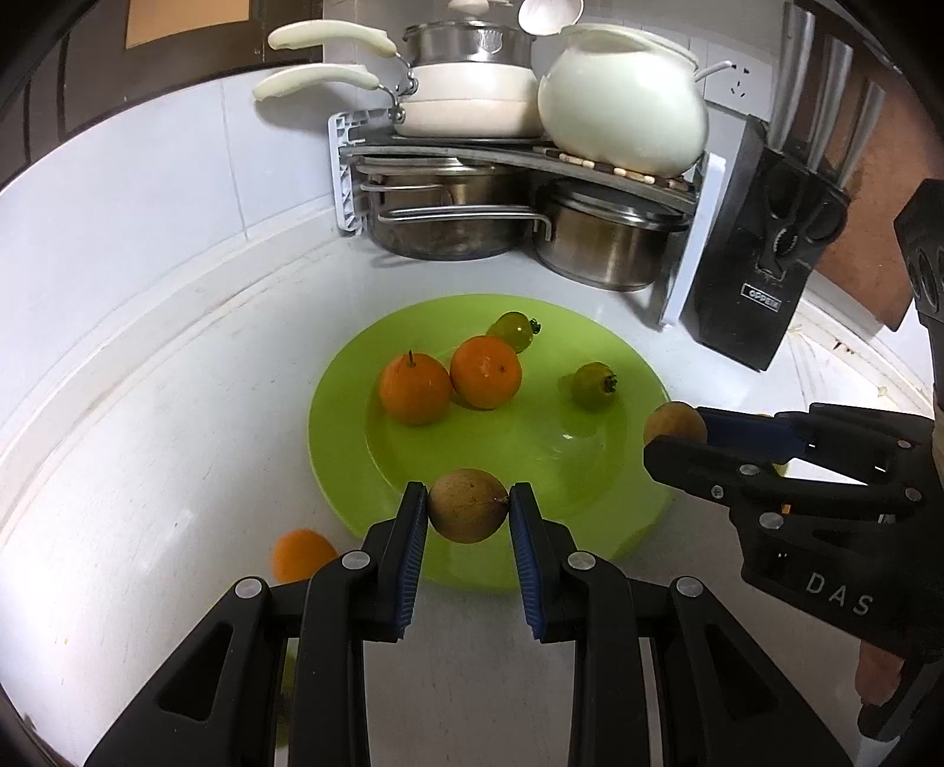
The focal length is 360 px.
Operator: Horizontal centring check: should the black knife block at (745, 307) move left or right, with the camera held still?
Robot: left
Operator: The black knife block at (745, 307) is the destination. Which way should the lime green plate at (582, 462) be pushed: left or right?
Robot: right
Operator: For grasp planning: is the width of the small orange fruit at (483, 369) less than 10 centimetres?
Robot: yes
